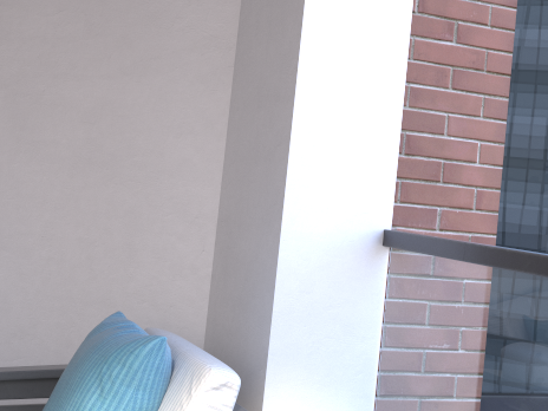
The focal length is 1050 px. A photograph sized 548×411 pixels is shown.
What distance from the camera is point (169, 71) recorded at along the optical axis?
11.9 feet

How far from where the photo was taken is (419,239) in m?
2.90

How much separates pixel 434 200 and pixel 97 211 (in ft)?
4.07

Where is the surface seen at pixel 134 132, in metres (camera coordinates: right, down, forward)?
(-0.49, -0.25, 3.68)

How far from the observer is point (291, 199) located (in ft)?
9.84

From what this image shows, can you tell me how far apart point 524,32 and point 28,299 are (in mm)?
2001

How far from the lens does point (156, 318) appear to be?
11.9 feet

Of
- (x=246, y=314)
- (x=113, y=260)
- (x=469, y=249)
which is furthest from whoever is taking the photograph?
(x=113, y=260)

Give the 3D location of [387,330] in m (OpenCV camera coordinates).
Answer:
(0.33, 0.36, 3.08)

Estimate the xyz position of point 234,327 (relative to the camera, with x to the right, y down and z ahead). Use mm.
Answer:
(-120, 374, 3284)

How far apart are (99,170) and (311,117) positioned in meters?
1.03

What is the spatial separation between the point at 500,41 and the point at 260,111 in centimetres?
78

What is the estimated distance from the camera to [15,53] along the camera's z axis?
390cm

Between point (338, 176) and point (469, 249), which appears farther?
point (338, 176)

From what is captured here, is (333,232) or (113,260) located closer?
(333,232)

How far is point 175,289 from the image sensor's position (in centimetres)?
360

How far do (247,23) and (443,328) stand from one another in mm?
1260

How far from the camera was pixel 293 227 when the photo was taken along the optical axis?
118 inches

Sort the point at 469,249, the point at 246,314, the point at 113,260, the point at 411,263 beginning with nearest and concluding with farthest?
the point at 469,249
the point at 411,263
the point at 246,314
the point at 113,260

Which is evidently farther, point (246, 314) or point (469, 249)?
point (246, 314)

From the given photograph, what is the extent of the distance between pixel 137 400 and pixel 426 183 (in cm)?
113

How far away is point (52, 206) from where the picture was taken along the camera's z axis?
12.5ft

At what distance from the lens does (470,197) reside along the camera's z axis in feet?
10.5
